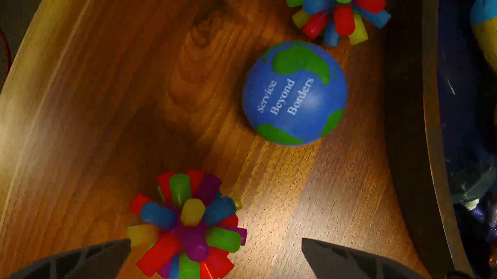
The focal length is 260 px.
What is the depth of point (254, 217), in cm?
19.9
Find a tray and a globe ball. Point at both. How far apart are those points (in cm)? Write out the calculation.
Tray: pixel (429, 148), depth ≈ 15.2 cm
Globe ball: pixel (295, 94), depth ≈ 13.2 cm
Offset in the image plane ≈ 10.3 cm
Depth offset = 15.2 − 13.2 = 2.0 cm
Straight-line distance = √(offset in the image plane² + depth offset²) = √(10.3² + 2.0²) = 10.5 cm
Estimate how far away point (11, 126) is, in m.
0.191
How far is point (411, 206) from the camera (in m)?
0.185
